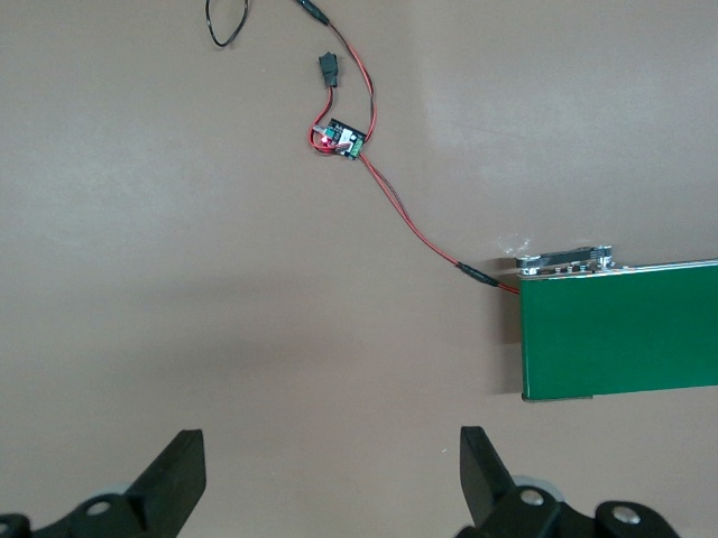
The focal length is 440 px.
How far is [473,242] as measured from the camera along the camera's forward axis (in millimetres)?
565

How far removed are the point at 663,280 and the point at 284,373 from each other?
1.590 feet

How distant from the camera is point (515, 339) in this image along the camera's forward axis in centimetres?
58.4

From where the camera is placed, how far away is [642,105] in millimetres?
530

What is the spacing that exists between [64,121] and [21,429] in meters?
0.445

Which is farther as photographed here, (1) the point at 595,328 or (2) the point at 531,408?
(2) the point at 531,408

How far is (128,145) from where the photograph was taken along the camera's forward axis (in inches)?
21.91

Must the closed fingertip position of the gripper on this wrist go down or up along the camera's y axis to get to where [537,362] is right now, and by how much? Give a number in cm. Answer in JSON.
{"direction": "down", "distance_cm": 4.4}

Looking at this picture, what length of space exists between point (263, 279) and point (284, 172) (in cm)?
14.4

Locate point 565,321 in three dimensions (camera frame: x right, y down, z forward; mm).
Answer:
(239, 55, 508)

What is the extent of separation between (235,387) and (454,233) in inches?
14.50

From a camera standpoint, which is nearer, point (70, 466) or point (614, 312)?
point (614, 312)

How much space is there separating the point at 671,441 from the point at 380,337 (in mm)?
433

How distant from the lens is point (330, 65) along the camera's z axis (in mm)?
522

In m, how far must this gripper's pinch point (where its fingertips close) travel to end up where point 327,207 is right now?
0.427

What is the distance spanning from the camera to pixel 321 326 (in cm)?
59.0

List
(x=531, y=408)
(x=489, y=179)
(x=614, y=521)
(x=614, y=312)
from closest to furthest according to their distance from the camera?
1. (x=614, y=521)
2. (x=614, y=312)
3. (x=489, y=179)
4. (x=531, y=408)

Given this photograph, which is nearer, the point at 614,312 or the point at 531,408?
the point at 614,312

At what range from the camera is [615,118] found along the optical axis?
533mm

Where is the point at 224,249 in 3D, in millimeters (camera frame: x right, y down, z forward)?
(-182, -33, 576)

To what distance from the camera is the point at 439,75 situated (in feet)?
1.745

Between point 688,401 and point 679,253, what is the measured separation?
20.8 centimetres

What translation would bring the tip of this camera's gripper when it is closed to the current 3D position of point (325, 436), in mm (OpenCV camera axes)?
(-42, 169, 452)

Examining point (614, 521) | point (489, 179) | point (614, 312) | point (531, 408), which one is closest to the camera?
point (614, 521)

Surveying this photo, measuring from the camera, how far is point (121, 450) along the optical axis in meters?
0.629

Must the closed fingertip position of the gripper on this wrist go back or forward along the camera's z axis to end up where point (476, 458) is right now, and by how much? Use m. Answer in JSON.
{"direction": "back", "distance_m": 0.036}

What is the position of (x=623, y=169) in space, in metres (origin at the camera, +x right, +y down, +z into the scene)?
(0.328, -0.131, 0.543)
